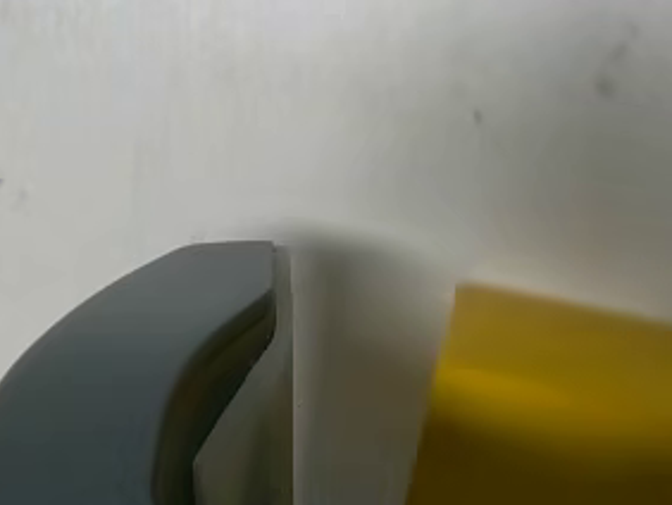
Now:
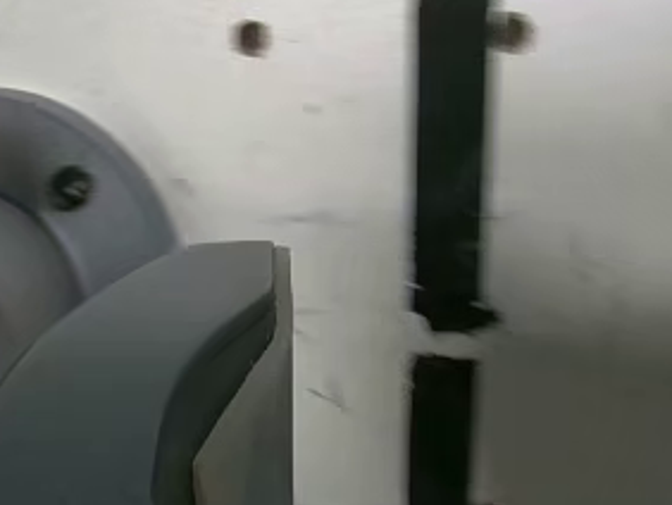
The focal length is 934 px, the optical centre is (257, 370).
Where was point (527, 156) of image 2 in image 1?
out of view
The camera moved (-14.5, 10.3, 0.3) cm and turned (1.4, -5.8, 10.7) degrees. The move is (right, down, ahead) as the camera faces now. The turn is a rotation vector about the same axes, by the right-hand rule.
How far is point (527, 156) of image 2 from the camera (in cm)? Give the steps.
Same point in image 1: out of view, so can't triangulate
Depth by eye ≈ 22.6 cm
